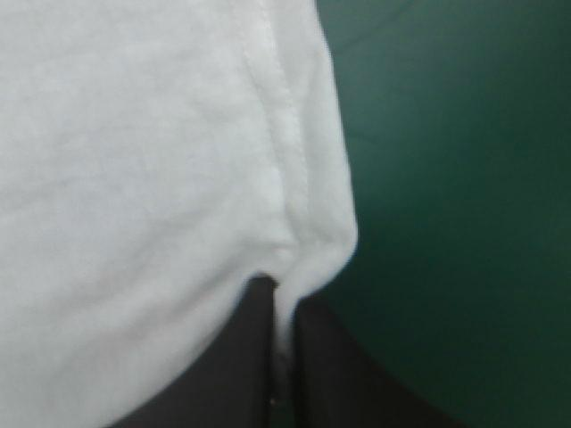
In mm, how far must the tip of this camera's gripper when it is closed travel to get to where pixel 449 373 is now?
51

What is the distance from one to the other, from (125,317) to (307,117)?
68 millimetres

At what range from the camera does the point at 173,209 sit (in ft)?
0.36

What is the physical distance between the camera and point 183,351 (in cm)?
11.6

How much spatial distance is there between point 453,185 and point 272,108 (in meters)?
0.05

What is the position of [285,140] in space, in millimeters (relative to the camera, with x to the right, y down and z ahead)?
(1, -13, 111)

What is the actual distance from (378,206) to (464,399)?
2.60 inches

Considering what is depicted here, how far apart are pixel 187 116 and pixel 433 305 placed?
0.271ft

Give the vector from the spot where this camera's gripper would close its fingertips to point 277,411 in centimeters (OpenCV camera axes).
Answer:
(-0.3, 3.0, 0.5)

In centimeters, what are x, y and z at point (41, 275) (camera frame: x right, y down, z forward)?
(-5.8, 2.0, 10.8)

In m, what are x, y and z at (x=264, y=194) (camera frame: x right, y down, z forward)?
(-0.004, 0.001, 0.113)

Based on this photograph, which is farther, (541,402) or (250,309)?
(541,402)

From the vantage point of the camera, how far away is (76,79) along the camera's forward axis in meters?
0.11

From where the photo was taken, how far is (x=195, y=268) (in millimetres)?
113

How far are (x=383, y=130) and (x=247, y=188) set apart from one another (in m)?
0.04

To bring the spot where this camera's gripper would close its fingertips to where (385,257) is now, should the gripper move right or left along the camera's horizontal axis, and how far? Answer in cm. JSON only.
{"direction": "right", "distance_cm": 2.6}

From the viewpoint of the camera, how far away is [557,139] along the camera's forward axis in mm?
112

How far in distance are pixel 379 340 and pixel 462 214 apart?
41mm

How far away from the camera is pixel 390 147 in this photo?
0.11 metres

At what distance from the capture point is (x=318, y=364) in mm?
76

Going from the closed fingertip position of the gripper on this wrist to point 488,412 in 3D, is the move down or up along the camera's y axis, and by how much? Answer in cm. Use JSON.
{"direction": "down", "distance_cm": 3.4}

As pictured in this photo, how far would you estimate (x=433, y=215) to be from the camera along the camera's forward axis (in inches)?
4.52

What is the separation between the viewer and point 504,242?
4.64 inches
